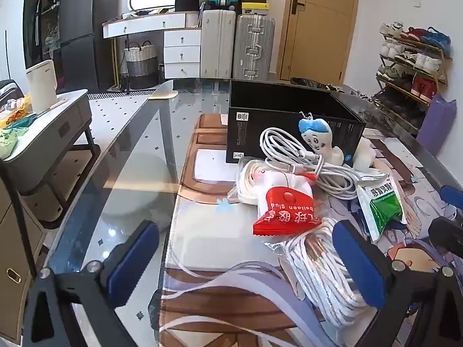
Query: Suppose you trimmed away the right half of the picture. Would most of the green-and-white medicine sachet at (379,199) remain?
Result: no
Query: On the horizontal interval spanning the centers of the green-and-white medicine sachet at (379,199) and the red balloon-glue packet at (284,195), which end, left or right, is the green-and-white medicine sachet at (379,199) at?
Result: right
